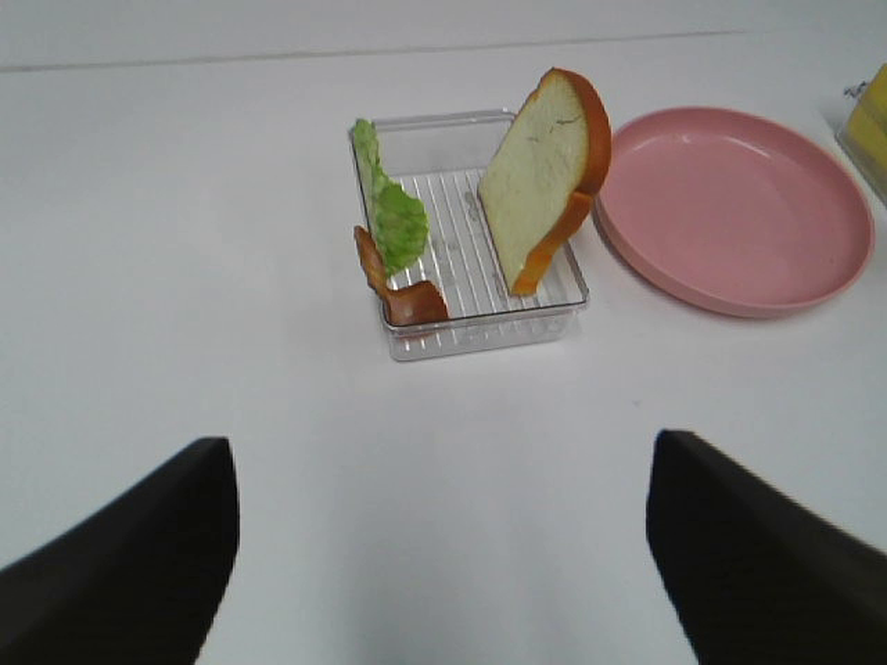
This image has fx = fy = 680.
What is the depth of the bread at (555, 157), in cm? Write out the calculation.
Actual span ≈ 13.5 cm
Edges: (499, 257), (594, 90)
Span in pixels = √((594 - 499)² + (257 - 90)²) = 192 px
Distance from the camera = focal length · actual span / span in pixels = 680 · 13.5 / 192 = 47.8 cm
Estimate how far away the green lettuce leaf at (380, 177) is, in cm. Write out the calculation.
Actual span ≈ 10.6 cm
Edges: (359, 121), (414, 262)
Span in pixels = √((414 - 359)² + (262 - 121)²) = 151 px
Distance from the camera = focal length · actual span / span in pixels = 680 · 10.6 / 151 = 47.7 cm
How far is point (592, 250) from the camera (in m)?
0.522
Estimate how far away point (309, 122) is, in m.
0.581
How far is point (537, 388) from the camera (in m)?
0.448
